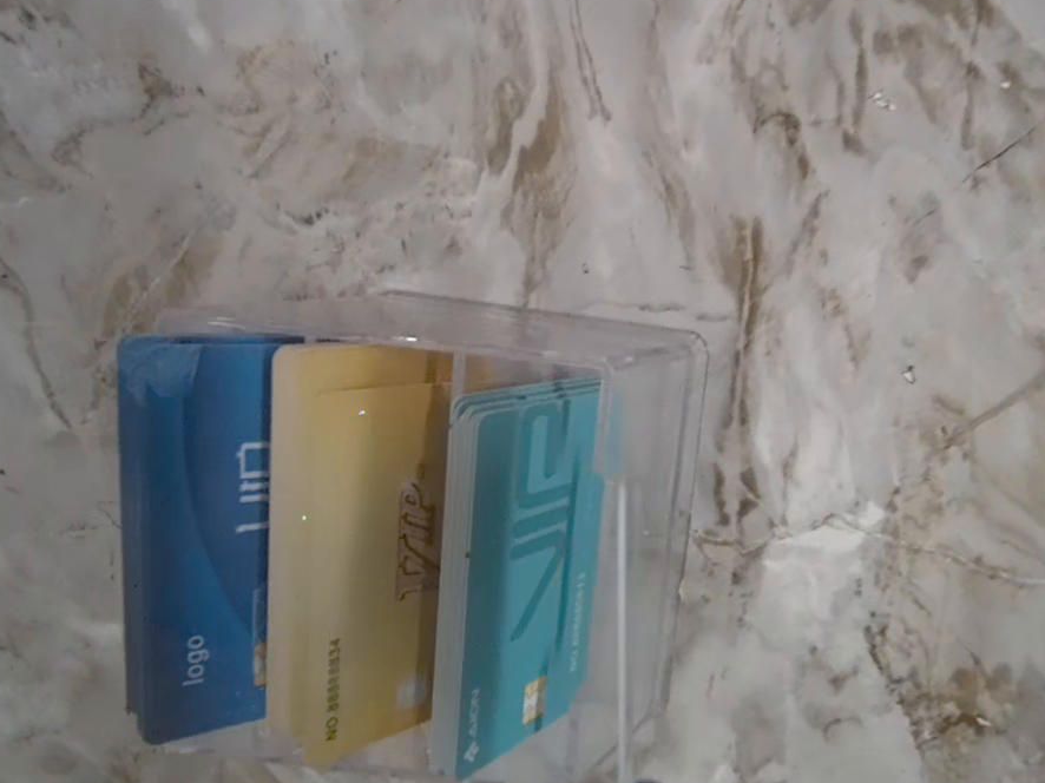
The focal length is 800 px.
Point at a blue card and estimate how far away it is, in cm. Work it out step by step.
Pixel: (196, 387)
Endpoints: (192, 734), (206, 339)
Apparent size = √((206 - 192)² + (734 - 339)²) = 395 px
Actual size ≈ 8.9 cm
Depth = focal length × actual size / apparent size = 800 × 8.9 / 395 = 18.0 cm
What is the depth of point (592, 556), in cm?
21.6
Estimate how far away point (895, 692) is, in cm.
22.0
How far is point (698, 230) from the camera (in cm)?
21.0
